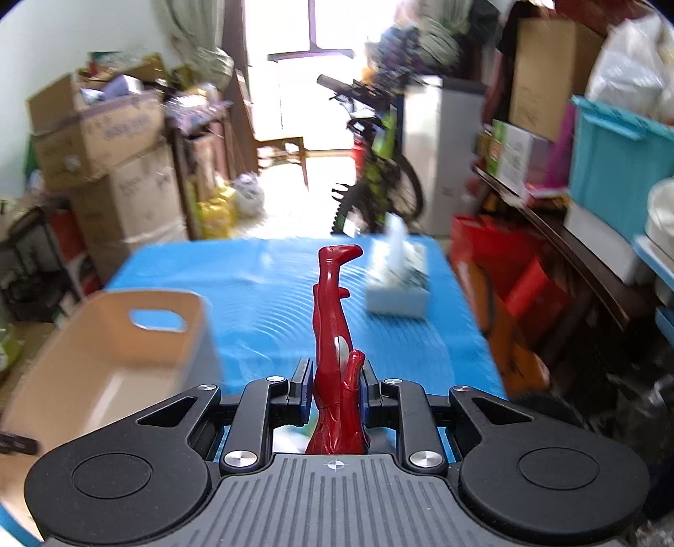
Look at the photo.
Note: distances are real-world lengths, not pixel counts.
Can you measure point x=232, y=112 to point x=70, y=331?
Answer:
Around 191.4 cm
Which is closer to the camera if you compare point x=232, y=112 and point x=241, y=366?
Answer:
Point x=241, y=366
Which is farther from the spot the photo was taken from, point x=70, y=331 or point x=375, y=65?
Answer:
Point x=375, y=65
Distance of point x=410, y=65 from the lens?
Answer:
Around 155.9 cm
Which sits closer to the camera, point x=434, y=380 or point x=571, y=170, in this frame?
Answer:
Point x=434, y=380
